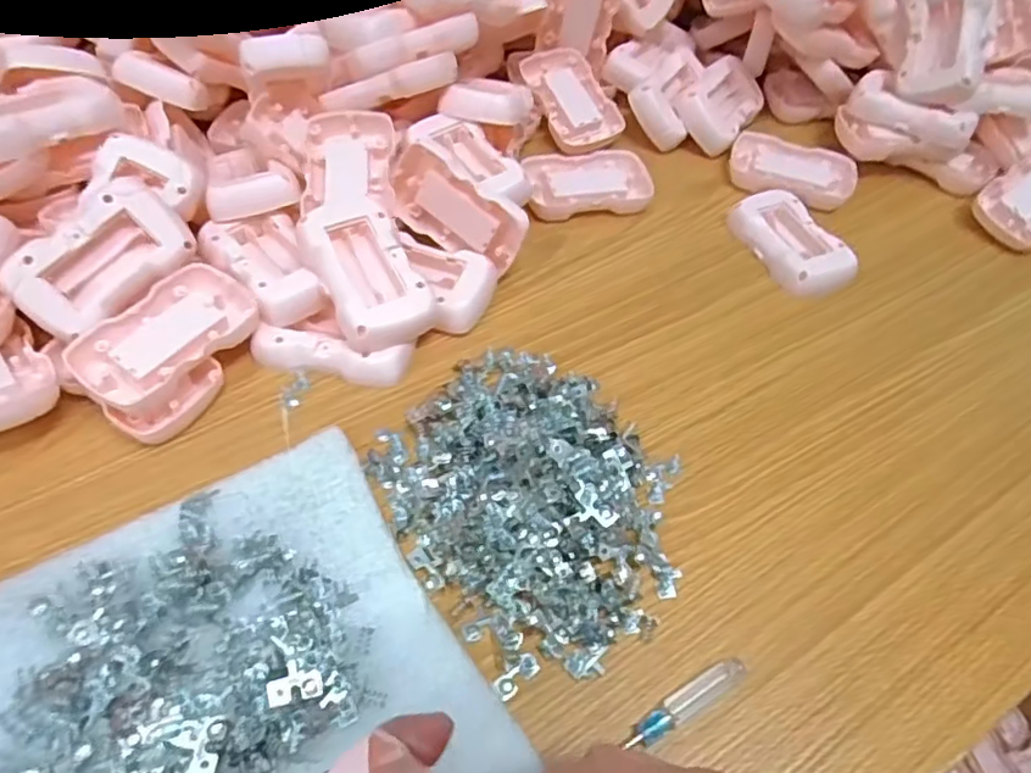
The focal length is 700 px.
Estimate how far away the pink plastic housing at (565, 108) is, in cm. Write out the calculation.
Edge pixels: (546, 50), (598, 149)
Physical size ≈ 8.4 cm
Size in pixels = sqrt((598 - 546)^2 + (149 - 50)^2) = 112 px
Depth = focal length * physical size / size in pixels = 700 * 8.4 / 112 = 52.5 cm
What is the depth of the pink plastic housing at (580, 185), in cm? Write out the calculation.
Edge pixels: (531, 191), (652, 179)
Physical size ≈ 8.5 cm
Size in pixels = sqrt((652 - 531)^2 + (191 - 179)^2) = 122 px
Depth = focal length * physical size / size in pixels = 700 * 8.5 / 122 = 48.8 cm
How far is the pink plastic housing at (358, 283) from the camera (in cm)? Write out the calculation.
Edge pixels: (323, 206), (393, 346)
Physical size ≈ 8.6 cm
Size in pixels = sqrt((393 - 323)^2 + (346 - 206)^2) = 157 px
Depth = focal length * physical size / size in pixels = 700 * 8.6 / 157 = 38.3 cm
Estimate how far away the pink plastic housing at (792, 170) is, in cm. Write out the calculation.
Edge pixels: (729, 157), (855, 188)
Physical size ≈ 9.5 cm
Size in pixels = sqrt((855 - 729)^2 + (188 - 157)^2) = 130 px
Depth = focal length * physical size / size in pixels = 700 * 9.5 / 130 = 51.2 cm
